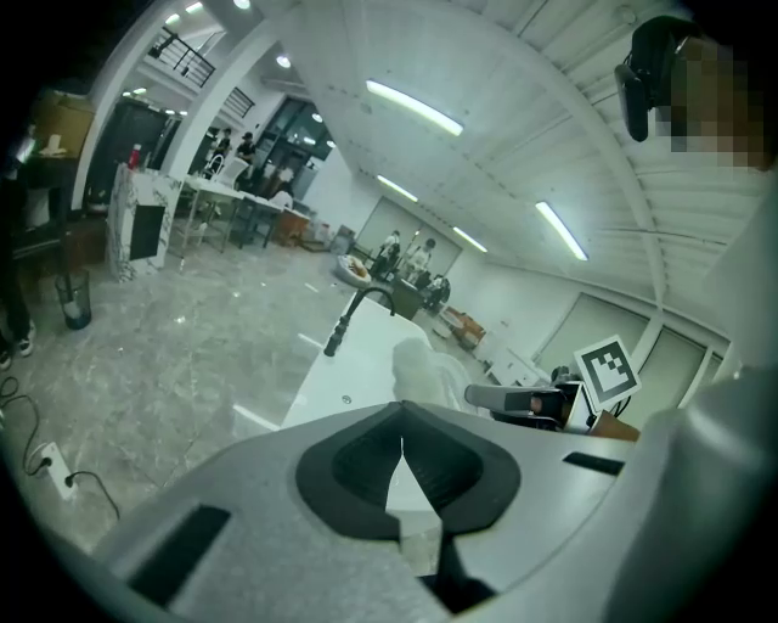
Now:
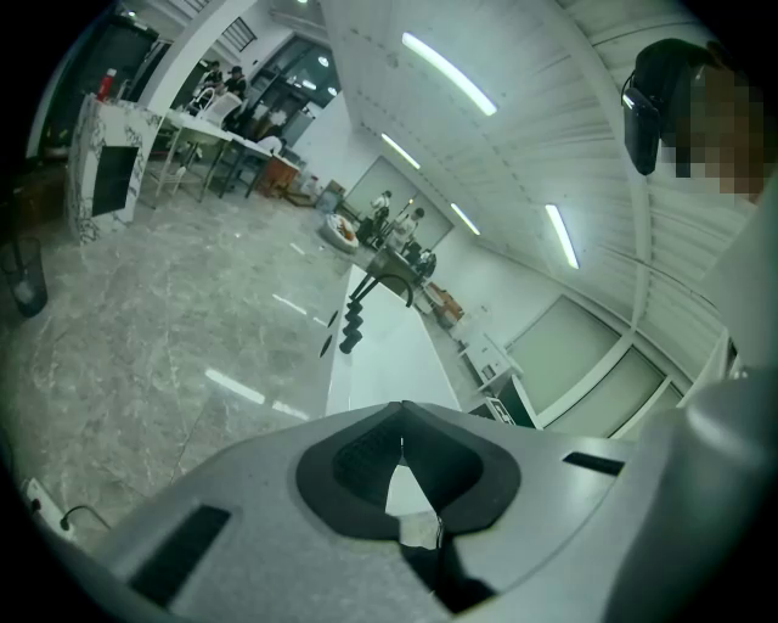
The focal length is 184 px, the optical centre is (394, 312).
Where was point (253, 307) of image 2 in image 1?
[268, 336]
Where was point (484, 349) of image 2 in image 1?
[510, 365]
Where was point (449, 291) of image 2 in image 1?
[468, 313]
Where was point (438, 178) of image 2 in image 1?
[436, 206]
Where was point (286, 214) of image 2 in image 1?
[302, 260]
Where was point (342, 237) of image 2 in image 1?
[354, 275]
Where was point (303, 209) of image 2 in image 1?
[318, 254]
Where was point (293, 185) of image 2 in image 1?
[306, 233]
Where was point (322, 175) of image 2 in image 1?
[333, 222]
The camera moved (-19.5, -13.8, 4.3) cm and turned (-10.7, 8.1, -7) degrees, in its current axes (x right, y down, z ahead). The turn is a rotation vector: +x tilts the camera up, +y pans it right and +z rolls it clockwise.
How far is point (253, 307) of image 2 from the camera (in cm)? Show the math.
In image 1: (268, 336)
Lens distortion: too large to triangulate
Depth ≈ 111.7 cm
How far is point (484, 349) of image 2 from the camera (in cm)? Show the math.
In image 1: (510, 365)
Lens distortion: too large to triangulate
Depth ≈ 347.3 cm
